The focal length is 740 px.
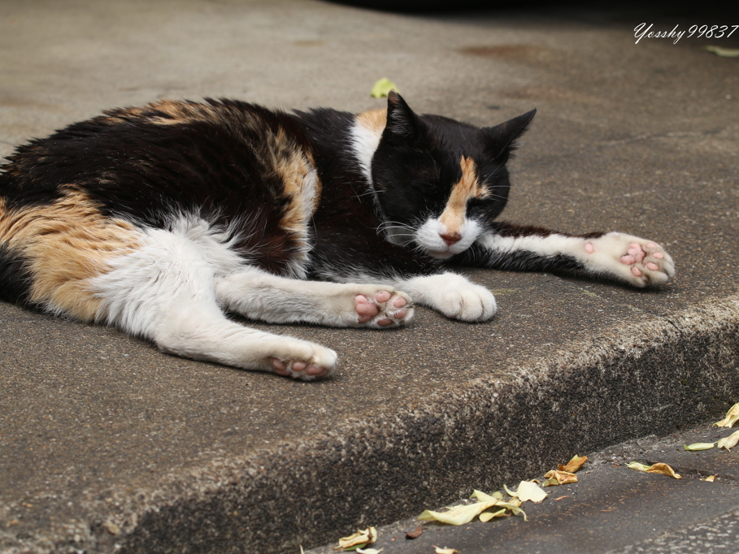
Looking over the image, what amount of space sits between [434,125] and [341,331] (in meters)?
0.95

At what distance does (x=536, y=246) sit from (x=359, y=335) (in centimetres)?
85

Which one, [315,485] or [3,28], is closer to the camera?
[315,485]

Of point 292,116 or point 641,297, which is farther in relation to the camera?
point 292,116

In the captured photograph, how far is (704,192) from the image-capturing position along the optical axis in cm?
341

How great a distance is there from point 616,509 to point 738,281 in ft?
3.63

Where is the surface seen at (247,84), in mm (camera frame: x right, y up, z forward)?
(-821, 1294, 4951)

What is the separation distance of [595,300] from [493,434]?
75 cm

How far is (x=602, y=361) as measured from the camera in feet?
6.80

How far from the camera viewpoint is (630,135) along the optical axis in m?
4.31

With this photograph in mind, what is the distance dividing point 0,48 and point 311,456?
17.7 ft

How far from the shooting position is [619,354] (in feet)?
6.89

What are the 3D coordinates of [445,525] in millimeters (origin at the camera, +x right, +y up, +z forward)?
(181, -589, 1754)

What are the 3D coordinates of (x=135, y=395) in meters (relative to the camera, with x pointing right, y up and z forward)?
(-0.58, -0.29, 1.82)

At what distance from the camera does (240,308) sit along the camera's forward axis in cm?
230

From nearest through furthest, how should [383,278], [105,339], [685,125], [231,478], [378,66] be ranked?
[231,478], [105,339], [383,278], [685,125], [378,66]

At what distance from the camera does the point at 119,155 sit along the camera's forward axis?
2.33 meters

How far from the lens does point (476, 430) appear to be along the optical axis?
6.09 ft

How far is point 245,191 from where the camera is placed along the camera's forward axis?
8.18 ft

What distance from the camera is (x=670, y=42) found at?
22.6 feet

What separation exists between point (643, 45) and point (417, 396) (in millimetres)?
5862

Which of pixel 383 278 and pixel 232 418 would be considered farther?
pixel 383 278

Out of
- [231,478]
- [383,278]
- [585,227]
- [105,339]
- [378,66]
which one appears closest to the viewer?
[231,478]
